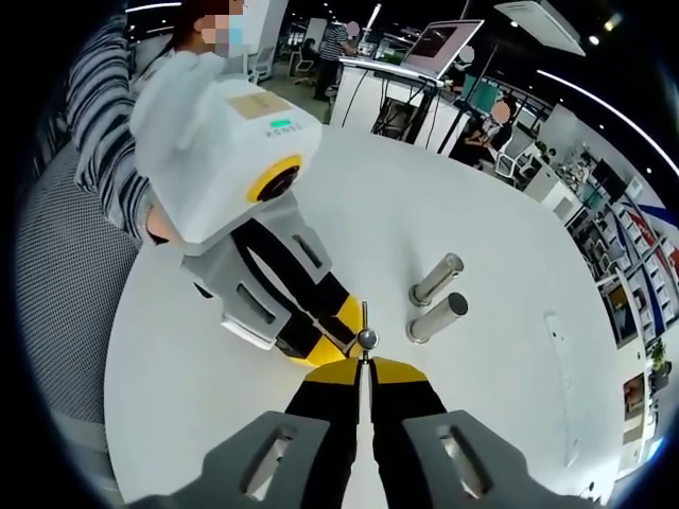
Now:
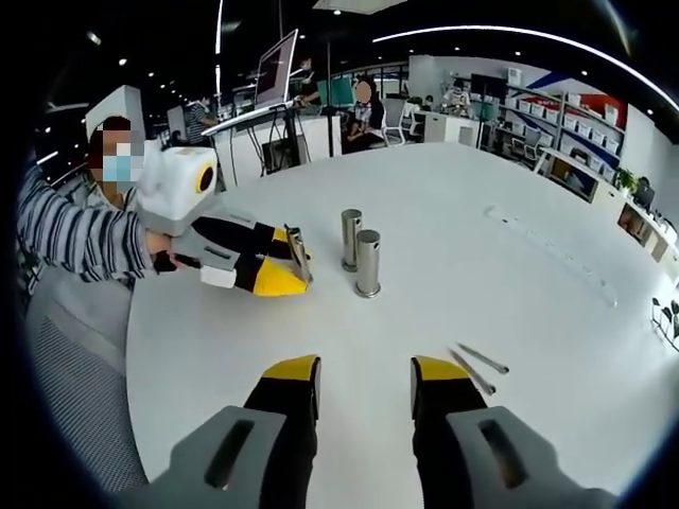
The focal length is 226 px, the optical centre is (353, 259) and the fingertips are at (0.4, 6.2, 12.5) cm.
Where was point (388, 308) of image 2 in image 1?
[424, 363]
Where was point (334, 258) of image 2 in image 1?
[406, 278]
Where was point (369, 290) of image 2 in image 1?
[419, 337]
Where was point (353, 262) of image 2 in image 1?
[422, 298]
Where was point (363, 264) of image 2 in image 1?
[434, 321]
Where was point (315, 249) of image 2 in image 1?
[389, 256]
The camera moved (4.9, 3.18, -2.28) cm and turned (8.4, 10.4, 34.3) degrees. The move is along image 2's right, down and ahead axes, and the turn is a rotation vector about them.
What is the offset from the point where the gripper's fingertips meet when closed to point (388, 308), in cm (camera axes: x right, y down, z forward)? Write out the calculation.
Match in image 1: (424, 363)
Lens distortion: too large to triangulate
Depth by eye ≈ 20.5 cm
Right of the camera = (x - centre x) × depth / focal length = (388 - 353) × 20.5 / 226 = 3.2 cm
Down from the camera = (y - centre y) × depth / focal length = (308 - 259) × 20.5 / 226 = 4.4 cm
From the fingertips = (right, down, depth) - fingertips = (3.2, 4.4, 20.5) - (0.4, 6.2, 12.5) = (2.8, -1.8, 8.0) cm
Would the fingertips close on that exact spot? no
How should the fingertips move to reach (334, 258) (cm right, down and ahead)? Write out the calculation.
Match in image 1: (406, 278)
Lens distortion: small
Without the rotation = (406, 278) rotated by (-8.4, -10.4, -34.3) degrees = (378, 288)
Disparity in x = 378 - 334 = 44 px
Pixels from centre = 378 - 353 = 25 px
Depth = (focal length × move right - pixels from centre × move ahead) / disparity = (226 × 4.9 - 25 × (-2.28)) / 44 = (1107.4 - (-57)) / 44 = 1164.4 / 44 = 26.5 cm
Right of the camera = (x - centre x) × depth / focal length = (334 - 353) × 26.5 / 226 = -2.2 cm
Down from the camera = (y - centre y) × depth / focal length = (258 - 259) × 26.5 / 226 = -0.1 cm
From the fingertips = (right, down, depth) - fingertips = (-2.2, -0.1, 26.5) - (0.4, 6.2, 12.5) = (-2.6, -6.3, 14.0) cm
Would the fingertips close on that exact spot? no
